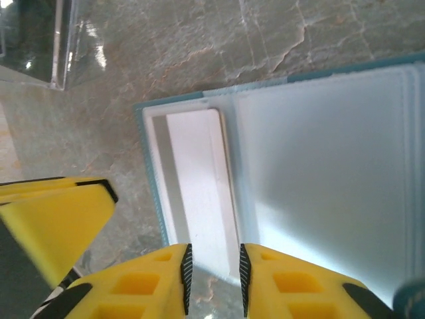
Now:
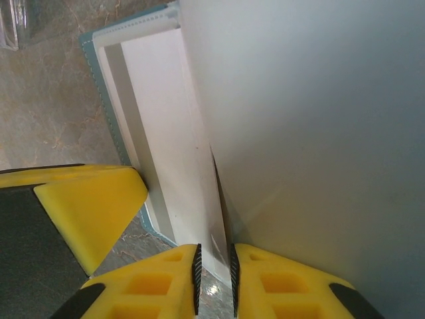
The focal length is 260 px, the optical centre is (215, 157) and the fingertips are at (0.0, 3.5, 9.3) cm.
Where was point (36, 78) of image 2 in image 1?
[77, 114]
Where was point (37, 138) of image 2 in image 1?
[65, 162]
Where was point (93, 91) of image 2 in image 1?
[133, 130]
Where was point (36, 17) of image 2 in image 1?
[88, 71]
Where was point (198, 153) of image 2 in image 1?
[218, 184]
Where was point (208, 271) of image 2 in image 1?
[220, 277]
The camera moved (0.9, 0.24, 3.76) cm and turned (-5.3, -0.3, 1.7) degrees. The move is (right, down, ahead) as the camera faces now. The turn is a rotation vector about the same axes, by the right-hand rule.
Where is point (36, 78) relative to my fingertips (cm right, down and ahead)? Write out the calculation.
In image 1: (77, 114)
Lens distortion: small
Without the rotation = (77, 114) rotated by (5.3, 0.3, -1.7) degrees = (75, 93)
Parallax in x = 75 - 36 = 39 px
Pixels from centre = 75 - 215 = -140 px
Depth = (focal length · move right - pixels from centre · move ahead) / parallax = (260 · 0.9 - (-140) · 3.76) / 39 = (234 - (-526.4)) / 39 = 760.4 / 39 = 19.5 cm
Right of the camera = (x - centre x) · depth / focal length = (36 - 215) · 19.5 / 260 = -13.4 cm
Down from the camera = (y - centre y) · depth / focal length = (78 - 157) · 19.5 / 260 = -5.9 cm
Offset = (right, down, depth) - fingertips = (-13.4, -5.9, 19.5) - (0.0, 3.5, 9.3) = (-13.4, -9.4, 10.2) cm
Between the fingers? no
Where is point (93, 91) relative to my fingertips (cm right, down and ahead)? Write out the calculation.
In image 1: (133, 130)
Lens distortion: small
Without the rotation = (133, 130) rotated by (5.3, 0.3, -1.7) degrees = (132, 108)
Parallax in x = 132 - 93 = 39 px
Pixels from centre = 132 - 215 = -83 px
Depth = (focal length · move right - pixels from centre · move ahead) / parallax = (260 · 0.9 - (-83) · 3.76) / 39 = (234 - (-312.08)) / 39 = 546.08 / 39 = 14.0 cm
Right of the camera = (x - centre x) · depth / focal length = (93 - 215) · 14.0 / 260 = -6.6 cm
Down from the camera = (y - centre y) · depth / focal length = (91 - 157) · 14.0 / 260 = -3.6 cm
Offset = (right, down, depth) - fingertips = (-6.6, -3.6, 14.0) - (0.0, 3.5, 9.3) = (-6.6, -7.1, 4.7) cm
Between the fingers? no
